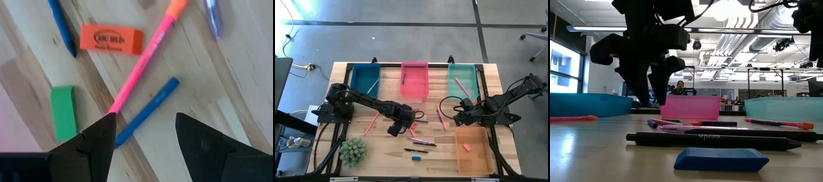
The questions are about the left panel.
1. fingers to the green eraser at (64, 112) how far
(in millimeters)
80 millimeters.
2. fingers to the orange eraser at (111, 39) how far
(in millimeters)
72 millimeters.
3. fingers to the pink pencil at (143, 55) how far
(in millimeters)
54 millimeters.
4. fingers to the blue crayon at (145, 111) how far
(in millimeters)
29 millimeters.
